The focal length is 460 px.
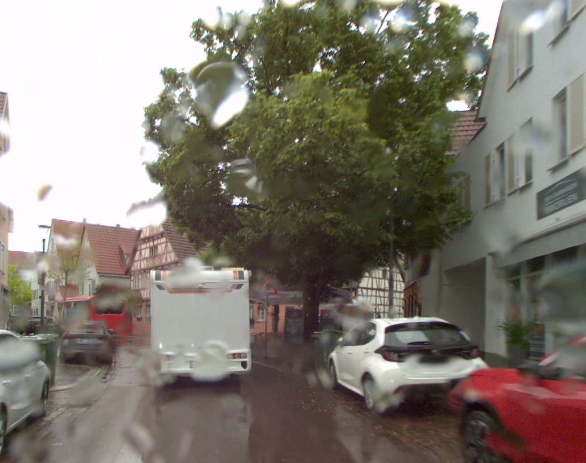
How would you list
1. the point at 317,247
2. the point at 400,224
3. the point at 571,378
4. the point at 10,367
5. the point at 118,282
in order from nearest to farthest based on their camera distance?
the point at 571,378 < the point at 10,367 < the point at 400,224 < the point at 317,247 < the point at 118,282

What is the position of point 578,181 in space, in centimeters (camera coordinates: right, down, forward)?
(525, -80, 992)

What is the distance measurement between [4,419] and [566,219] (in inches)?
393

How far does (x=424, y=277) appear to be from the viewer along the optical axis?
1866 cm

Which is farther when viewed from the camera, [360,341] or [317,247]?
[317,247]

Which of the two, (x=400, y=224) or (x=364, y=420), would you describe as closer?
(x=364, y=420)

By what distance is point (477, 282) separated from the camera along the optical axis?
1761cm

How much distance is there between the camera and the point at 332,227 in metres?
12.8

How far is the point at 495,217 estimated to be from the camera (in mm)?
13602

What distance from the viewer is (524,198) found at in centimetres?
1205

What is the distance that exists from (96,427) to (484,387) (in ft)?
16.3

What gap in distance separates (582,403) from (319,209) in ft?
27.5

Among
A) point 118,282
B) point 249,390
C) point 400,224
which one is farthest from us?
point 118,282

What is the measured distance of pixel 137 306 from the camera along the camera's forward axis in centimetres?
3802

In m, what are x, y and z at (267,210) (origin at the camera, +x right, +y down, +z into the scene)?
(-0.69, -0.44, 11.33)

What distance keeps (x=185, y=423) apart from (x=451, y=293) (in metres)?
11.7

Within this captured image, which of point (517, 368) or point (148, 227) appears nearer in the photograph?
point (517, 368)

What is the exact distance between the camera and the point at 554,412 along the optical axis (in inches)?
131

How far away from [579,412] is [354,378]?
207 inches

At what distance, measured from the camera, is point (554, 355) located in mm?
3602

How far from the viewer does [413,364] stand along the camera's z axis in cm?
695

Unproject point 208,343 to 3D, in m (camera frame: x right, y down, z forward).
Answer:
(-1.89, 2.41, 9.76)

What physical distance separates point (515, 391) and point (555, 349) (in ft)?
1.45
